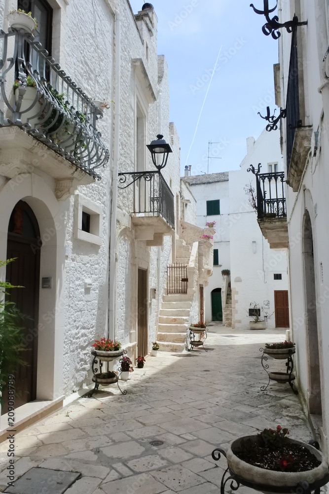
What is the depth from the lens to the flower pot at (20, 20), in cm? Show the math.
Edges: (7, 16), (36, 26)
Actual span across the line of sight ~ 32.2 cm
Span in the image = sqrt((36 - 7)**2 + (26 - 16)**2) = 31 px
Focal length ~ 390 px
Distance from the camera = focal length * actual span / span in the image = 390 * 32.2 / 31 = 405.1 cm
